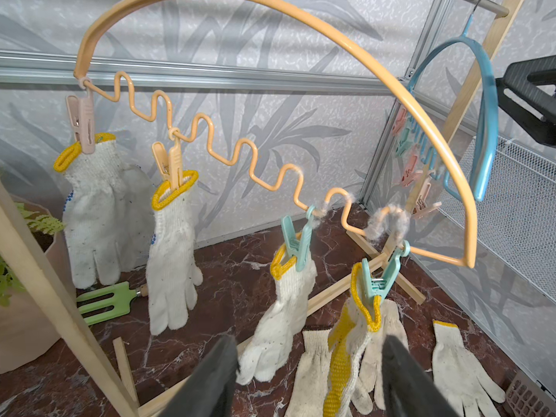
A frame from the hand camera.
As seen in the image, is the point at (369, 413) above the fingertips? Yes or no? no
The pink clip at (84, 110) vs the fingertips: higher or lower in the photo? higher
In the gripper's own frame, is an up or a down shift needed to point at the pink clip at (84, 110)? up
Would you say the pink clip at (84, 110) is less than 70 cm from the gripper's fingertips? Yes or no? yes
